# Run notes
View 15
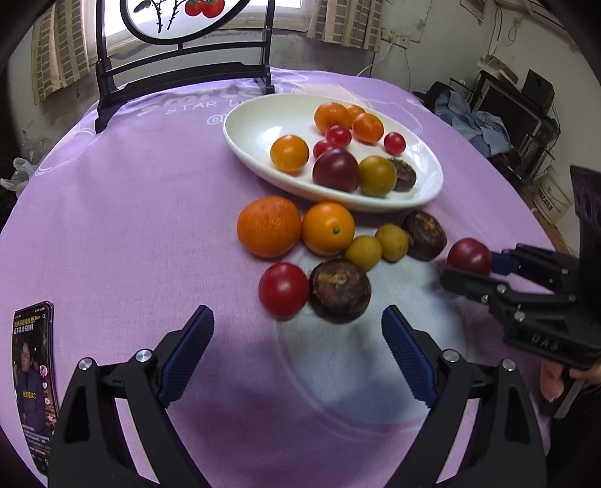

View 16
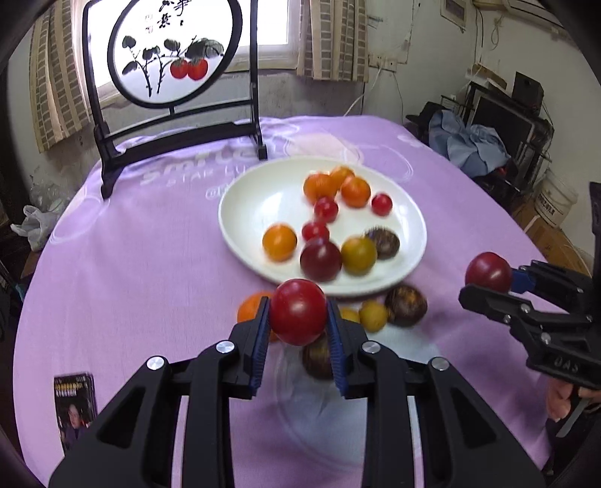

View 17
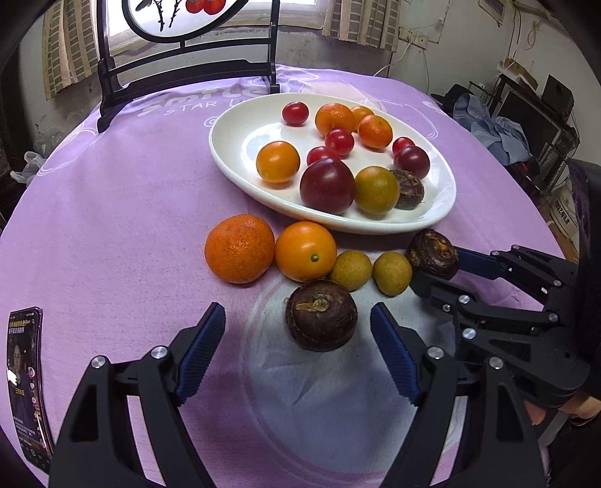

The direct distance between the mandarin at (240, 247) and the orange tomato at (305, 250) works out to 4 cm.
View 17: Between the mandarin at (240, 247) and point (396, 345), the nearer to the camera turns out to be point (396, 345).
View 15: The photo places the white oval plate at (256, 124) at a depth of 26 cm.
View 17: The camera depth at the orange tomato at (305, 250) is 13 cm.
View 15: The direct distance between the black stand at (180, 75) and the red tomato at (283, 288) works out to 47 cm.
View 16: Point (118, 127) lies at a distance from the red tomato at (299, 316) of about 122 cm.
